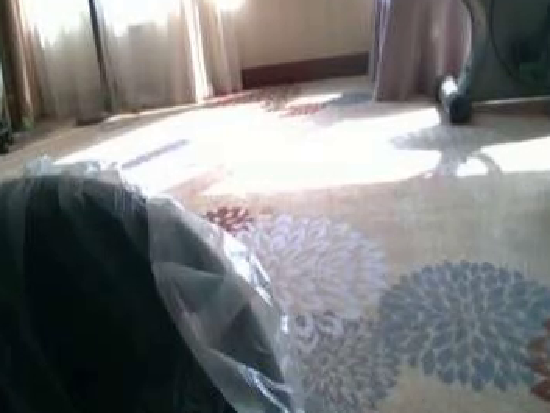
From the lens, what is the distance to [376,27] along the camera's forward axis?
2601 millimetres

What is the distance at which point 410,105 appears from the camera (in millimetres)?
2320

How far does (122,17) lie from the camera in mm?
2988

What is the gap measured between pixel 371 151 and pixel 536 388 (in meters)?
1.113

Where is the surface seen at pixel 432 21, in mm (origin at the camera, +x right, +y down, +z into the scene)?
(706, -623, 2363)

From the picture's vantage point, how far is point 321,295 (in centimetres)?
116.3

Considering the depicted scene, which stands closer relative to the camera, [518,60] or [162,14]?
[518,60]

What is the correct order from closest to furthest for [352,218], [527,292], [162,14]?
[527,292] < [352,218] < [162,14]

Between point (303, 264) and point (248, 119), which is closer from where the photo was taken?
point (303, 264)

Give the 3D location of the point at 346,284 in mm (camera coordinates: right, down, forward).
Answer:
(166, 138, 1191)

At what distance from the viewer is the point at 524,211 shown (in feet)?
4.473

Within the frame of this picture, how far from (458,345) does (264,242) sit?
59.5 cm

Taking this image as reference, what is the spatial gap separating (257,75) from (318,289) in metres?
2.029

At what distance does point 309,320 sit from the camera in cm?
109.3

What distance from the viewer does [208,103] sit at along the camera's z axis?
2.917 m

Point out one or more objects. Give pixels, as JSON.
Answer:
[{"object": "liner", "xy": [211, 307]}]

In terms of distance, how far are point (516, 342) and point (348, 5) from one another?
221.6cm

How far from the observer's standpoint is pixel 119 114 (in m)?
2.989
